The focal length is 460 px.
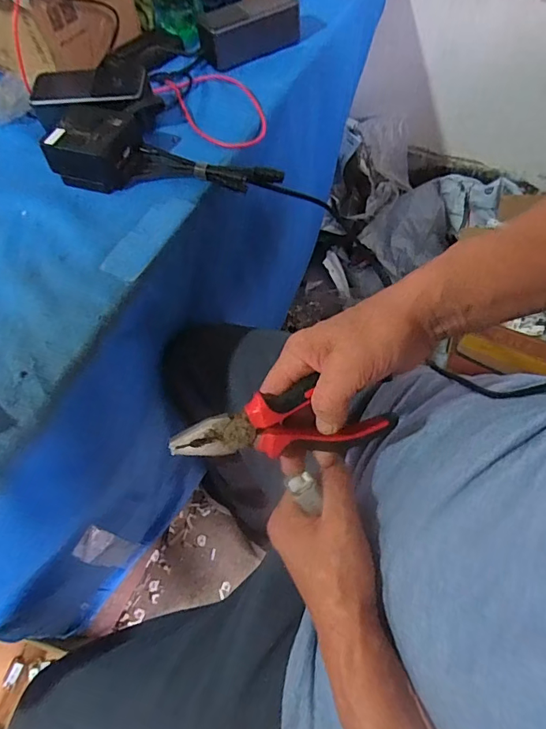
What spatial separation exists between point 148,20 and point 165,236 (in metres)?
0.406

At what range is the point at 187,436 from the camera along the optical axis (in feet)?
0.997

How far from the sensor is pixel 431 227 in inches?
40.80

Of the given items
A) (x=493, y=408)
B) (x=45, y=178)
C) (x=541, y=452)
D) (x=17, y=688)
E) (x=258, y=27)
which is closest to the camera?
(x=541, y=452)

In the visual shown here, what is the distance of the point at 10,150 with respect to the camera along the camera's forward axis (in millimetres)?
546

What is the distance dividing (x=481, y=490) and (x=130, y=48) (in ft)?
2.195

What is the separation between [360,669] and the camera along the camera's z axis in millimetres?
269

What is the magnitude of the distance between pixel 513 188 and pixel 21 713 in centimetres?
113.5

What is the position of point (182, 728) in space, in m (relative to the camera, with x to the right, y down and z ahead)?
(-0.065, 0.260, 0.328)

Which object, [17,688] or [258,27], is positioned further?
[17,688]

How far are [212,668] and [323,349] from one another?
0.260m

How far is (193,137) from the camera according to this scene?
0.529 metres

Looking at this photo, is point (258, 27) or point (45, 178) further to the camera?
point (258, 27)

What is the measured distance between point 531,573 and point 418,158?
3.246ft

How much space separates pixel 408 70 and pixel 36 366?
879 mm

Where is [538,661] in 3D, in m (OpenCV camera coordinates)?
(0.117, 0.131, 0.202)

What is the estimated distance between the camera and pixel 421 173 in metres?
1.046

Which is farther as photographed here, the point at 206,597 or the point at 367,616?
the point at 206,597

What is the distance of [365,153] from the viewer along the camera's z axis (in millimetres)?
939

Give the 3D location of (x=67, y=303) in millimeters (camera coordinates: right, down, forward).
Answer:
(-186, -55, 415)

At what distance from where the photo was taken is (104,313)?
0.409 m

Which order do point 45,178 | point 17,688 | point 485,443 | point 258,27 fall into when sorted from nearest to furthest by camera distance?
point 485,443
point 45,178
point 258,27
point 17,688

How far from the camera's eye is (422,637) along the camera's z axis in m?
0.261
